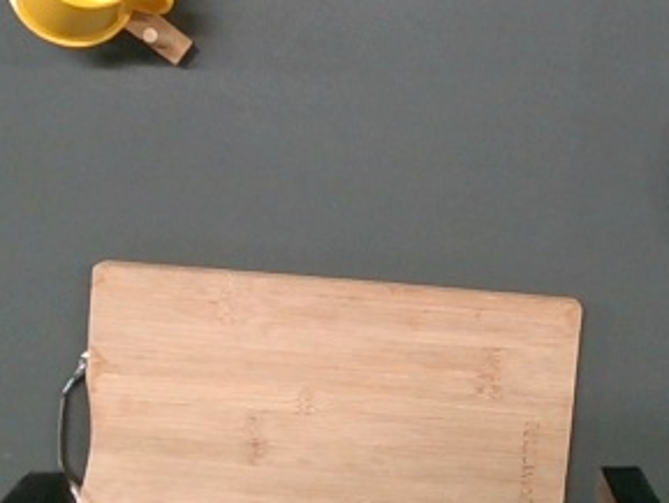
From where this photo was taken, how far away is the point at <399, 365>?
Answer:
About 615 mm
From the camera, how far is the point at <327, 119>?
Answer:
About 610 mm
Say the depth of the point at <378, 441>.
Answer:
About 623 mm
how far away is the point at <276, 425> from the camera in this shot
Answer:
About 627 mm
